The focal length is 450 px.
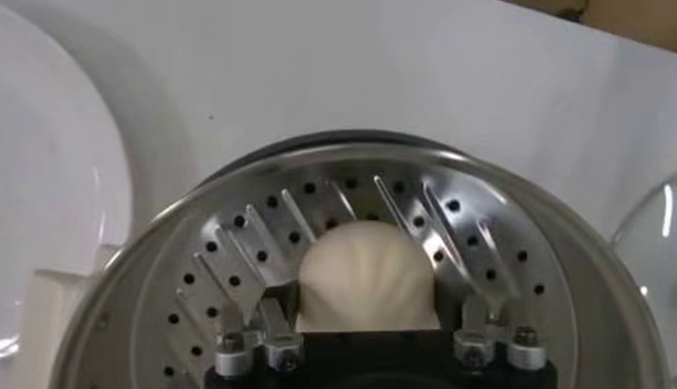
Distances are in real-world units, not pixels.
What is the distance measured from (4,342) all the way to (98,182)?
0.18 m

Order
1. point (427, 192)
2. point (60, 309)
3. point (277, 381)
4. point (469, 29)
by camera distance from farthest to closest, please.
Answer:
point (469, 29), point (427, 192), point (60, 309), point (277, 381)

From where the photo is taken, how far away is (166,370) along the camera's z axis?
0.28 m

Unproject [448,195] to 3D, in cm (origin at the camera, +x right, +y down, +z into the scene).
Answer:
(6.5, 0.0, 26.2)

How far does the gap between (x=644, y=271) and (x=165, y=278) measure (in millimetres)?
436

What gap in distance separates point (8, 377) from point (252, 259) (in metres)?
0.35

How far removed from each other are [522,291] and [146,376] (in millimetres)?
235

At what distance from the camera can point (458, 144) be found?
0.41 metres

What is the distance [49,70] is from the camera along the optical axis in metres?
0.37

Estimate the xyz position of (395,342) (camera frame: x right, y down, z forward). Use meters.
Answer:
(0.020, 0.051, 0.156)

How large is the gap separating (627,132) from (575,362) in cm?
23.7

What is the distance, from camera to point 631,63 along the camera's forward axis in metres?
0.39

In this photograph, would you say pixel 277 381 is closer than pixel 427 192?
Yes

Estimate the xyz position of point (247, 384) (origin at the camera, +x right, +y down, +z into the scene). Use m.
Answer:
(-0.028, 0.059, 0.141)

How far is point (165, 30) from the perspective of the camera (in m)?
0.38

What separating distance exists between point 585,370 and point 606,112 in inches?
9.56

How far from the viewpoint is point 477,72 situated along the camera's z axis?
0.39m

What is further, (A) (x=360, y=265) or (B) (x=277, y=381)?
(A) (x=360, y=265)

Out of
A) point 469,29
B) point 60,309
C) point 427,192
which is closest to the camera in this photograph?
point 60,309

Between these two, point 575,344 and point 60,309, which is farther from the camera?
point 575,344

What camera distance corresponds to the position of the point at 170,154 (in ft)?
1.33

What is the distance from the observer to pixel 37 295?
223 millimetres

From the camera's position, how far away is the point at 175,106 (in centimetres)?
39.6
